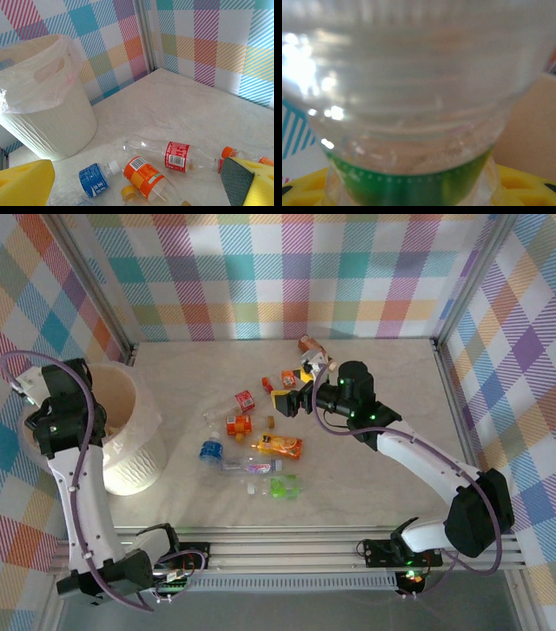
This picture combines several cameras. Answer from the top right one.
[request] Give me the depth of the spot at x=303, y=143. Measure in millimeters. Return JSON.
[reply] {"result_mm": 215}
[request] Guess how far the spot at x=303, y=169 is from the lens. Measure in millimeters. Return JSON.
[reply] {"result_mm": 242}
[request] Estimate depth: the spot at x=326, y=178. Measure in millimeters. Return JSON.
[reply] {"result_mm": 67}
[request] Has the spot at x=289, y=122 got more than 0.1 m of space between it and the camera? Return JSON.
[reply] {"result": true}
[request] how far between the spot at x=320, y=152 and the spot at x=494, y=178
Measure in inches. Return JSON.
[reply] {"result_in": 9.6}
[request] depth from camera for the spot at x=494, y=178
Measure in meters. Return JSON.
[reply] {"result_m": 0.070}
